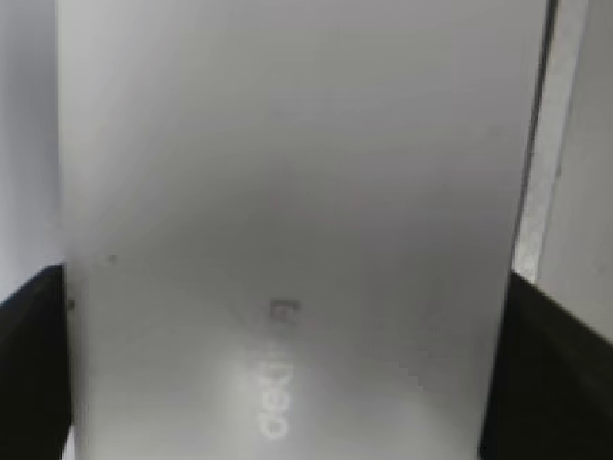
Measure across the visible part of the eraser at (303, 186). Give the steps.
Actual size: about 6.3 cm
Opposite edges: (61, 186), (521, 186)
Size in the image = 521 - 61 = 460 px
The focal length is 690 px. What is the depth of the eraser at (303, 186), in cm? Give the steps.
Distance from the camera = focal length * actual size / size in the image = 690 * 6.3 / 460 = 9.4 cm
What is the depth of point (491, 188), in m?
0.094
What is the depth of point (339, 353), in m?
0.100
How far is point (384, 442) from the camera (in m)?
0.104
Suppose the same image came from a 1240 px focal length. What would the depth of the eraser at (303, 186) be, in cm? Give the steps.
Distance from the camera = focal length * actual size / size in the image = 1240 * 6.3 / 460 = 17.0 cm
